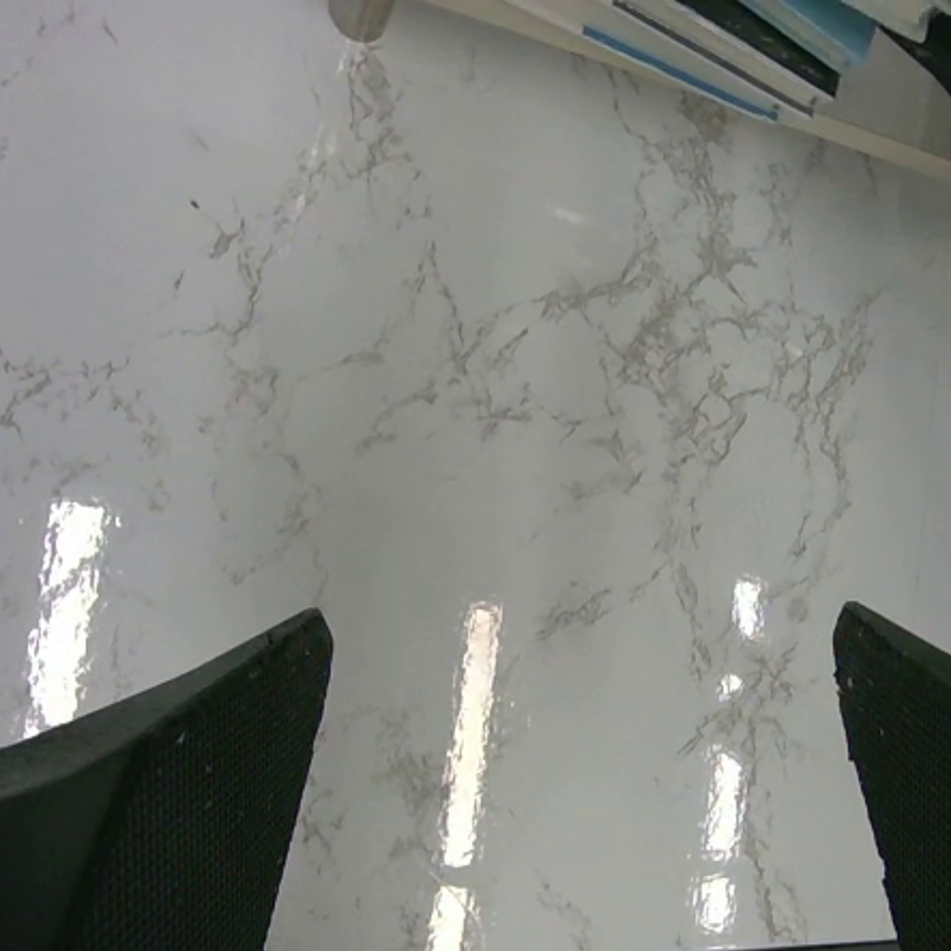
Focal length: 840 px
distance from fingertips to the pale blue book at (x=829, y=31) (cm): 24
